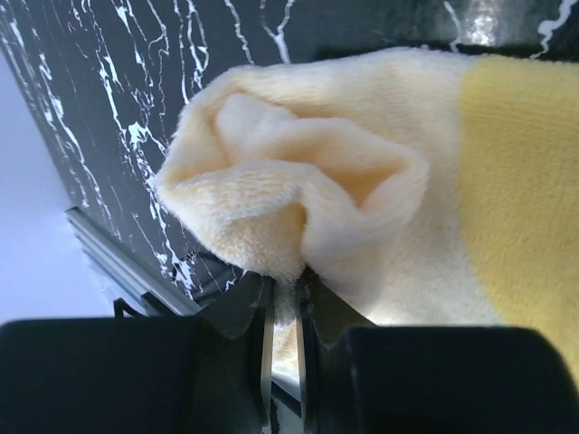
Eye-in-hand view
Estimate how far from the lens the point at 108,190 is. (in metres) The point at 108,190 sits about 0.326 metres away.
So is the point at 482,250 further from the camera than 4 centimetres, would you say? yes
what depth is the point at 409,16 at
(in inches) It's about 3.6 inches away.
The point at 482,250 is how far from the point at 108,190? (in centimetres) Straight line: 32.0 centimetres.
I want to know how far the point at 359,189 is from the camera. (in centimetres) Roughly 11.1 centimetres from the viewpoint.
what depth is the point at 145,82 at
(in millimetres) It's about 193 millimetres away.
